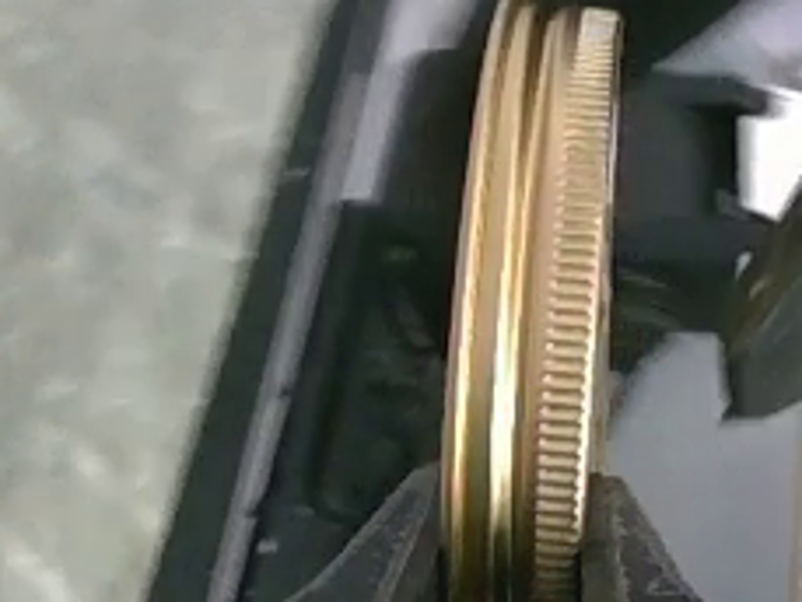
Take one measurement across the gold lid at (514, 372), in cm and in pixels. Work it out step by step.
True size ~ 1.4 cm
Opposite edges: (450, 367), (600, 379)
Apparent size = sqrt((600 - 450)**2 + (379 - 367)**2) = 150 px
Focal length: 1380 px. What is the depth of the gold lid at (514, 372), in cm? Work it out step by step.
Distance from the camera = focal length * true size / apparent size = 1380 * 1.4 / 150 = 12.9 cm
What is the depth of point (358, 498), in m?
0.474
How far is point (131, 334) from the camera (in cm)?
42.4
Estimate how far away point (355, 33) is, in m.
0.536
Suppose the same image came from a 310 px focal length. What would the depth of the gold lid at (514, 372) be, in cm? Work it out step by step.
Distance from the camera = focal length * true size / apparent size = 310 * 1.4 / 150 = 2.9 cm
